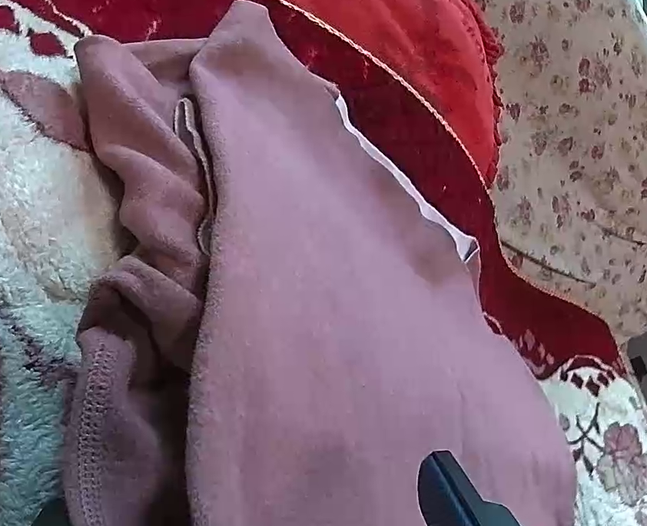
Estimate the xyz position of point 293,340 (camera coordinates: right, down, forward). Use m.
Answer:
(-0.009, 0.023, 0.137)

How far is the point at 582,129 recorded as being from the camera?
621 mm

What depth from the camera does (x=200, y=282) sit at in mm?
120

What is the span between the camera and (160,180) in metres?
0.14

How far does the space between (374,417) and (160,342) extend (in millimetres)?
86

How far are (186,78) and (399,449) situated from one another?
168 millimetres

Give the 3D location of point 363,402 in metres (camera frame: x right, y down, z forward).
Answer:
(0.015, 0.048, 0.159)

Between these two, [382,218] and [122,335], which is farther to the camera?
[382,218]

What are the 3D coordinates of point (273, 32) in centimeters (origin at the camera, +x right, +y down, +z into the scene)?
(-2.3, -11.9, 22.2)

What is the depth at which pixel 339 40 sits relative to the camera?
30.4 centimetres

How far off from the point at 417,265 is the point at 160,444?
0.23 m

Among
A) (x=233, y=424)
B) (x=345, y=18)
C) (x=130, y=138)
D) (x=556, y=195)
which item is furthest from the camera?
(x=556, y=195)

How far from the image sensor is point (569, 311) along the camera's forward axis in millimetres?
690

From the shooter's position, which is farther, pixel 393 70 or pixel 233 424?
pixel 393 70

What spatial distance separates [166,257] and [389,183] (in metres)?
0.21

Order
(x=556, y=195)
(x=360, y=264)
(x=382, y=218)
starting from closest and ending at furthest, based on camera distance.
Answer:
1. (x=360, y=264)
2. (x=382, y=218)
3. (x=556, y=195)

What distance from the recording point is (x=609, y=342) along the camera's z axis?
0.71 metres

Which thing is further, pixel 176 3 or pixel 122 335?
pixel 176 3

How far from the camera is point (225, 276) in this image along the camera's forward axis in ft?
0.39

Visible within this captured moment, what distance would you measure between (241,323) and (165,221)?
3.8 cm

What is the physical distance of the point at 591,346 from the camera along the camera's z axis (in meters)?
0.68

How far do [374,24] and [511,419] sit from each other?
0.976ft

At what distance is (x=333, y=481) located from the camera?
5.06 inches
